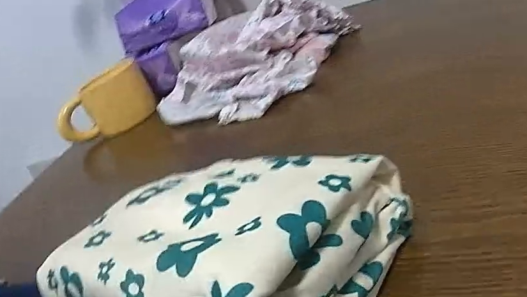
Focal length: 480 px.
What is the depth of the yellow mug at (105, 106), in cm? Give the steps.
Real size ≈ 14.1 cm
Endpoints: (61, 134), (146, 82)
Apparent size = √((146 − 61)² + (134 − 82)²) = 100 px
Depth = focal length × real size / apparent size = 480 × 14.1 / 100 = 67.7 cm
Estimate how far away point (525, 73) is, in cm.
31.2
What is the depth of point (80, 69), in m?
1.11
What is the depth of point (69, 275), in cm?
21.4
